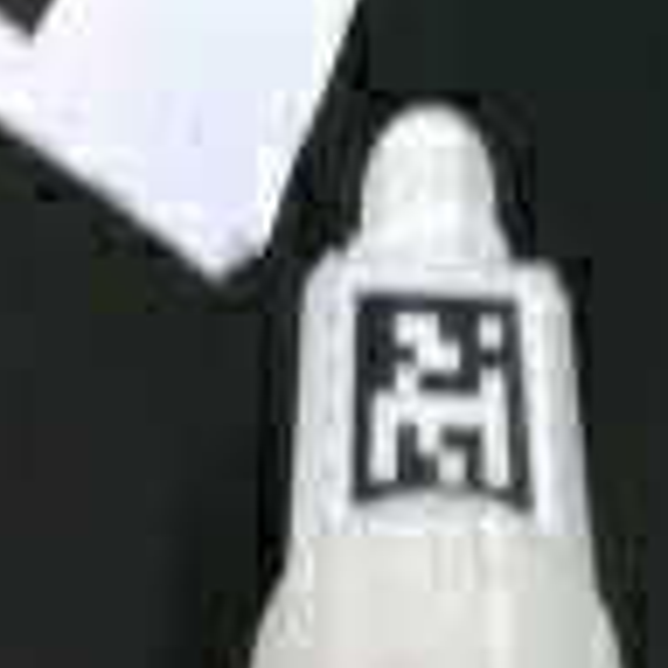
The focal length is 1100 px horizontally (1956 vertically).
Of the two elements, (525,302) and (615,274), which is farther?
(615,274)

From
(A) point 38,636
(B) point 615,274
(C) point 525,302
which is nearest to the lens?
(C) point 525,302

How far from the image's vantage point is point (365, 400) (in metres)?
0.123

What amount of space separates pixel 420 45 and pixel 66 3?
64 millimetres

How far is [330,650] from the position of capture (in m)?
0.107

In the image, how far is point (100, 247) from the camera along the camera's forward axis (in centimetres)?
17.7

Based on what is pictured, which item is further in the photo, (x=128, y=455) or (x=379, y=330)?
(x=128, y=455)

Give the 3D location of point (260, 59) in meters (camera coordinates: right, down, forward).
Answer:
(-0.013, -0.027, 0.191)

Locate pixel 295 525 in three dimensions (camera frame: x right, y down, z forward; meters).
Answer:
(-0.004, 0.012, 0.119)

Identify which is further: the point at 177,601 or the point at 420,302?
the point at 177,601

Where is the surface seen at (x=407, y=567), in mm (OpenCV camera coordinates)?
(7, 13, 108)

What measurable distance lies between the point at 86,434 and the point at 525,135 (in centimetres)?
7.7

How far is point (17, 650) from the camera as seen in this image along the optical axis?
0.152 metres

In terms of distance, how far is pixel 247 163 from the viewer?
0.183 metres

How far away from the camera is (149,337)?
0.560 feet

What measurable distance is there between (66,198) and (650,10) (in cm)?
10.3

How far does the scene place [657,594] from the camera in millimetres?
155

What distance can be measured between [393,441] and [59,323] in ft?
0.237

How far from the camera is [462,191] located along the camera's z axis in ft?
0.490

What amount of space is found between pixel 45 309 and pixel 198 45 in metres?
0.039

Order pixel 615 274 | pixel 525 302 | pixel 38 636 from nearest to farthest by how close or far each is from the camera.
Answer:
pixel 525 302 < pixel 38 636 < pixel 615 274

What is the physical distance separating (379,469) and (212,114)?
79mm

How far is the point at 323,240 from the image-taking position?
17.7 centimetres
